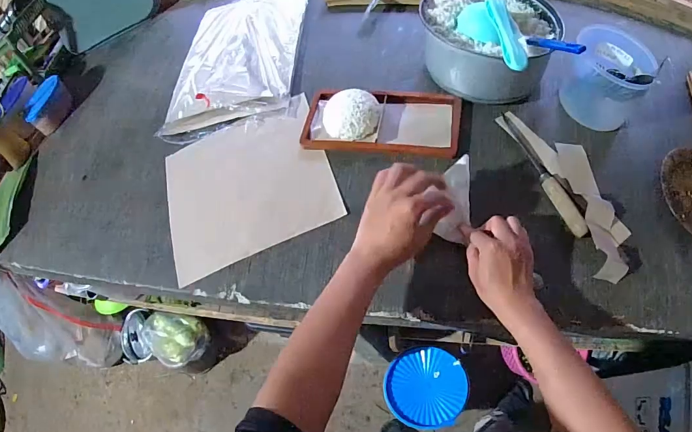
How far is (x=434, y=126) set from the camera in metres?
0.622

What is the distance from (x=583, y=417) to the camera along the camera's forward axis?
0.314m

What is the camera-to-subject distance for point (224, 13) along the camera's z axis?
882 mm

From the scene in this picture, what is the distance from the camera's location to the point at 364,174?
629 mm

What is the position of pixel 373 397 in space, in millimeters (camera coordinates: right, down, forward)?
(78, 649, 1342)

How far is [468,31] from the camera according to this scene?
0.579 m

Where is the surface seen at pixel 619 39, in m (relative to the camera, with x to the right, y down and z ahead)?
(0.451, -0.341, 0.541)

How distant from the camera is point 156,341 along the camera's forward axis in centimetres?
127.8

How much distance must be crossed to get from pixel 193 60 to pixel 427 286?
2.345 feet

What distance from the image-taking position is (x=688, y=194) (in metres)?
0.492

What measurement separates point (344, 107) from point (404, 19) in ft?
0.994

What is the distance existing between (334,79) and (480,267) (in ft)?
1.478

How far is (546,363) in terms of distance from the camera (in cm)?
36.9

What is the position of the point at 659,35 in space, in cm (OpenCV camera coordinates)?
(72.0, -49.7, 69.8)

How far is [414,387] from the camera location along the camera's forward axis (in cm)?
114.2

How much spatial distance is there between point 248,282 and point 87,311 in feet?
4.825
